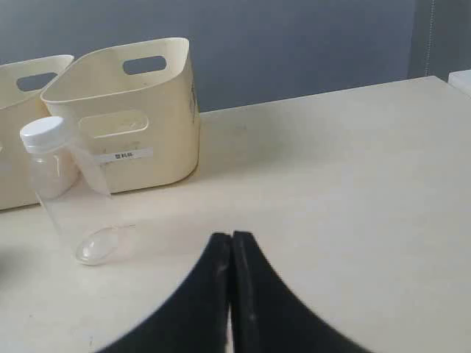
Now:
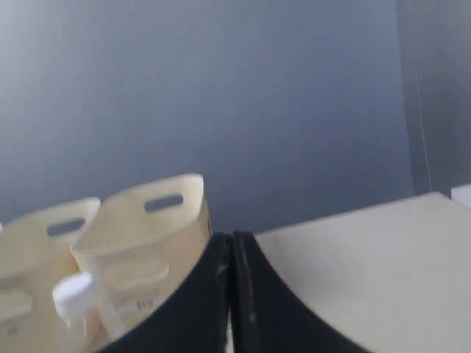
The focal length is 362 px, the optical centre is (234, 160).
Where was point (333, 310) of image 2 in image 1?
[312, 176]
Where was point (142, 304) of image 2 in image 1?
[121, 155]
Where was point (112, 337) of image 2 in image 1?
[91, 186]
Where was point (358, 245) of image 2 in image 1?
[346, 120]
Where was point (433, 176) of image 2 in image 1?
[432, 63]
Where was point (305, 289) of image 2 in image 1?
[287, 157]
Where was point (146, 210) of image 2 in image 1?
[126, 69]
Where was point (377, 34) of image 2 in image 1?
out of view
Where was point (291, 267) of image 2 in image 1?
[275, 137]
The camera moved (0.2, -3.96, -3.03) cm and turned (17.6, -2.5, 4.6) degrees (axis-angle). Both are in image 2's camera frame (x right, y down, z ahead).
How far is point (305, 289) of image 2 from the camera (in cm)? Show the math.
Same point in image 1: (287, 157)
Lens distortion: small
Corrected for the turn = (287, 157) rotated by (-17.6, 2.5, -4.6) degrees = (310, 267)
Disparity in y = 267 - 289 = -22 px
Pixels from centre = 267 - 160 = 107 px
Depth = (focal length · move down - pixels from centre · move ahead) / disparity = (362 · (-3.96) - 107 · (-3.03)) / (-22) = (-1433.52 - (-324.21)) / (-22) = -1109.31 / (-22) = 50.4 cm
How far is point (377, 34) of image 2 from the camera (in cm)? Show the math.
Same point in image 1: out of view, so can't triangulate
Depth by eye ≈ 89.9 cm
